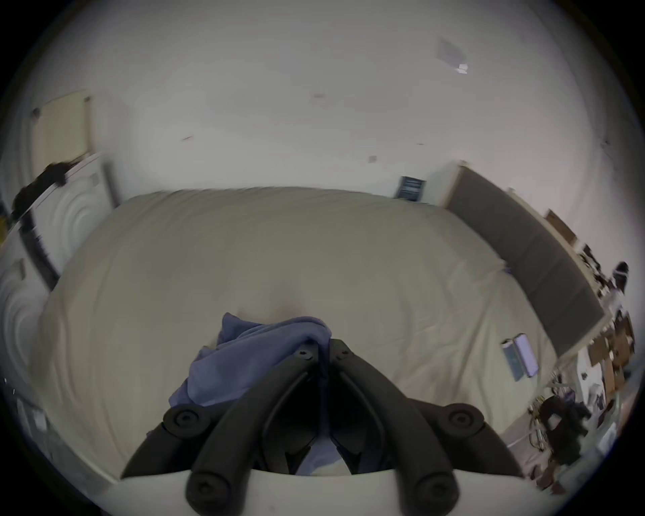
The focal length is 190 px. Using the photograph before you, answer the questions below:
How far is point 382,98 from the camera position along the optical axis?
687 mm

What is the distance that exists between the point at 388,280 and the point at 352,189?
0.680 meters

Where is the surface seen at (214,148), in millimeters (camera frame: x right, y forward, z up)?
(-529, 734, 536)

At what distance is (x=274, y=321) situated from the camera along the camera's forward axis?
376 mm

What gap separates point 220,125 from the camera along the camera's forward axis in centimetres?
66.8

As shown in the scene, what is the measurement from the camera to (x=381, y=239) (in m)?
0.663

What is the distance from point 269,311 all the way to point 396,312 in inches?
11.90

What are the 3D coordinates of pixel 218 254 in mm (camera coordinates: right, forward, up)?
(-295, 488, 13)

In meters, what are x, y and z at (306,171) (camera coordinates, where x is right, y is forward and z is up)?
(-0.085, 0.911, 0.447)

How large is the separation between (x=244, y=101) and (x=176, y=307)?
0.864 meters

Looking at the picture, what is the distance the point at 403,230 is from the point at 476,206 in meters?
0.518

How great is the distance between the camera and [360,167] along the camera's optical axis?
3.075 feet

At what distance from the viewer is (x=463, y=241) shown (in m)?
0.751

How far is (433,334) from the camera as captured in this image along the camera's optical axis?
402 mm

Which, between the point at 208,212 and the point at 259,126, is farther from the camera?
the point at 259,126

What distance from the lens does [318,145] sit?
2.725 ft

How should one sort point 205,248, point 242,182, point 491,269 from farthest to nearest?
point 242,182 → point 491,269 → point 205,248

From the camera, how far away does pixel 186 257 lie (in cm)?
45.6

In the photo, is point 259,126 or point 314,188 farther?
point 314,188

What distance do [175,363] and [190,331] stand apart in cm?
7.9

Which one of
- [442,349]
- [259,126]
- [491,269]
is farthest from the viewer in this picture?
[259,126]

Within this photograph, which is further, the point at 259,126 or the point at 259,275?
the point at 259,126

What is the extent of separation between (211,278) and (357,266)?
1.293 ft
